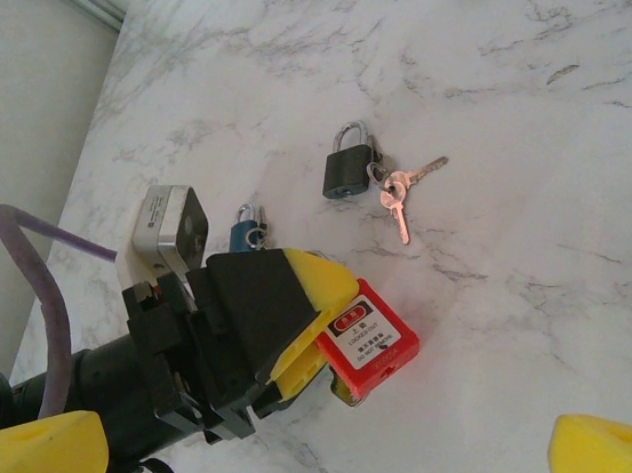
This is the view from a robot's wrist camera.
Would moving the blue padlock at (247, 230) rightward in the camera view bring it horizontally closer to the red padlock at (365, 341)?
Yes
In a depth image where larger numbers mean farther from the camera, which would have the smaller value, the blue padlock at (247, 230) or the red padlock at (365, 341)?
The red padlock
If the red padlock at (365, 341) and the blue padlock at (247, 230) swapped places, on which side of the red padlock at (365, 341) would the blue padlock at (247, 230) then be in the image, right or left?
Right
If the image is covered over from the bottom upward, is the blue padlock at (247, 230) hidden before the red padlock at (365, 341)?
No
